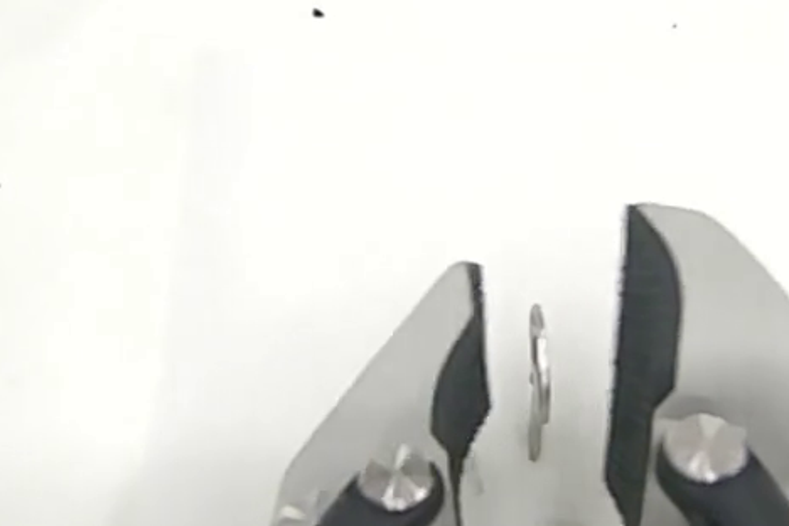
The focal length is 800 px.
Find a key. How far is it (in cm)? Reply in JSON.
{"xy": [538, 390], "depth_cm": 15.0}
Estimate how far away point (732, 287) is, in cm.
8.7
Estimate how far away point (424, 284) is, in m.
0.158
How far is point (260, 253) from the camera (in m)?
0.159
